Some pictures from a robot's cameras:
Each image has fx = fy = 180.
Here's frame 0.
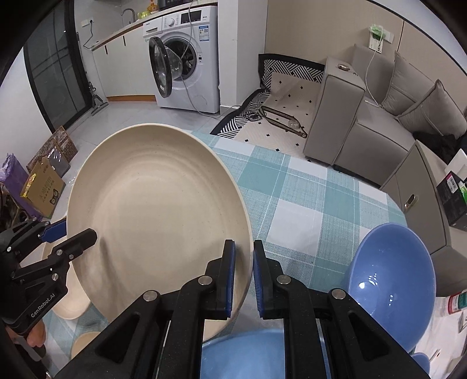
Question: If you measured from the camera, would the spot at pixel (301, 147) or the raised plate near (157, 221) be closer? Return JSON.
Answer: {"result": "raised plate near (157, 221)"}

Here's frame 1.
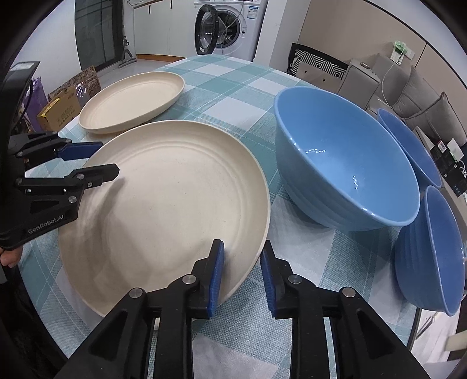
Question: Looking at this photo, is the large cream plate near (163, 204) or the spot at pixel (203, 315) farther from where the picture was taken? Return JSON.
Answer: {"result": "large cream plate near (163, 204)"}

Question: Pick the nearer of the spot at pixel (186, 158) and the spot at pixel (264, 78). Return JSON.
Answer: {"result": "spot at pixel (186, 158)"}

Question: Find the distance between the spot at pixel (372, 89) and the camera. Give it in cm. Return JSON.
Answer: {"result_cm": 59.0}

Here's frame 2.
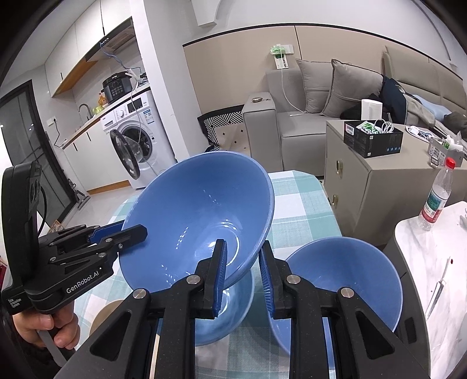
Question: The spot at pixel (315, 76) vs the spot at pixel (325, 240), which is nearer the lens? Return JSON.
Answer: {"result": "spot at pixel (325, 240)"}

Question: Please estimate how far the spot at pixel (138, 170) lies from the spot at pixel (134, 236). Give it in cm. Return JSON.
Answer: {"result_cm": 124.1}

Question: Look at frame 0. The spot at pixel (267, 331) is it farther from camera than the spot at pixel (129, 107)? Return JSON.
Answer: {"result": false}

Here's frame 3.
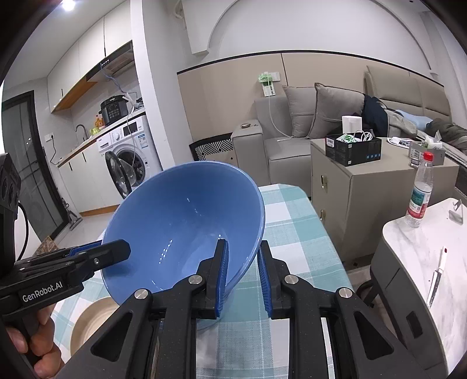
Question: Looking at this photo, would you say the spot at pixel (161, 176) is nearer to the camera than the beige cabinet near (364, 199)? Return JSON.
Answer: {"result": true}

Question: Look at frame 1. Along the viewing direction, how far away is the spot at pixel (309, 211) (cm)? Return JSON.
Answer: {"result_cm": 14.1}

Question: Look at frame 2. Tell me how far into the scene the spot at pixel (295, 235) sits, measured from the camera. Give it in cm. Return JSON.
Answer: {"result_cm": 33.5}

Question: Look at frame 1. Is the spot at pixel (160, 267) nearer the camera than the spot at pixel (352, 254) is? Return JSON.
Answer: {"result": true}

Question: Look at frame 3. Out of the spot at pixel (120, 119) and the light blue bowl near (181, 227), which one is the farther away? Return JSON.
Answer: {"result": "spot at pixel (120, 119)"}

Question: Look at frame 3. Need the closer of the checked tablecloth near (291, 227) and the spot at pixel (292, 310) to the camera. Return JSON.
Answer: {"result": "spot at pixel (292, 310)"}

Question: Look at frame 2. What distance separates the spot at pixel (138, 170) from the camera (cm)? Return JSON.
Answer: {"result_cm": 117.1}

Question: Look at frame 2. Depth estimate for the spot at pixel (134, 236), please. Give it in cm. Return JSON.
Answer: {"result_cm": 15.9}

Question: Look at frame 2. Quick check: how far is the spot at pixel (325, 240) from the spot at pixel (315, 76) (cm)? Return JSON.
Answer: {"result_cm": 133.3}

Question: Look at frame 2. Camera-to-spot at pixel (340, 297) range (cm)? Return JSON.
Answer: {"result_cm": 6.3}

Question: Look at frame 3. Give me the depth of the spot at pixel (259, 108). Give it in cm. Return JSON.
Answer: {"result_cm": 142.8}

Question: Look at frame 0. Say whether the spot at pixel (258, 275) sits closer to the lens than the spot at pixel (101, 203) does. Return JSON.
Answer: {"result": true}

